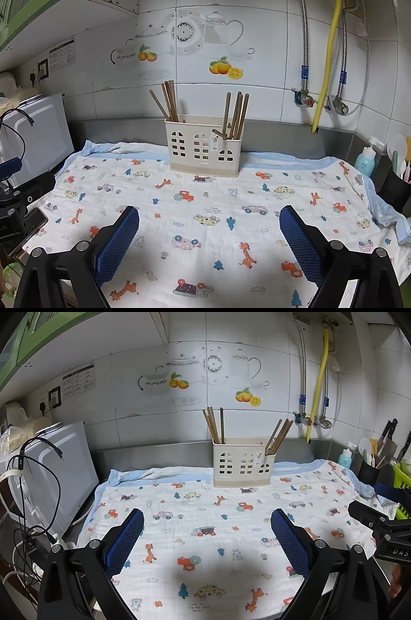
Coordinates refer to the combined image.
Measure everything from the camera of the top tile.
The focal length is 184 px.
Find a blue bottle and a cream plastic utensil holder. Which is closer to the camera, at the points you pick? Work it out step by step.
Blue bottle: at (365, 160), depth ≈ 39.6 cm
Cream plastic utensil holder: at (204, 148), depth ≈ 45.6 cm
Depths: 39.6 < 45.6
Closer: blue bottle
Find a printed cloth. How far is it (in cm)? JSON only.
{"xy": [208, 223], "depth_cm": 34.6}
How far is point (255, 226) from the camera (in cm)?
33.6
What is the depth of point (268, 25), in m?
0.414
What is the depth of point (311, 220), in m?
0.336
